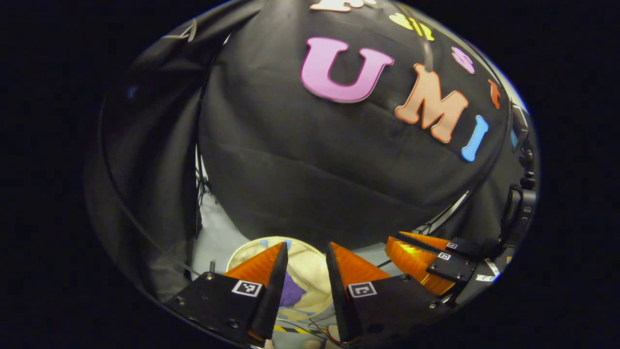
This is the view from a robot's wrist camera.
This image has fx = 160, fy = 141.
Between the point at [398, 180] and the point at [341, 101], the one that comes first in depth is the point at [341, 101].
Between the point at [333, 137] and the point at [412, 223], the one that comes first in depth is the point at [333, 137].
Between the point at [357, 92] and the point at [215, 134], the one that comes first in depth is the point at [357, 92].
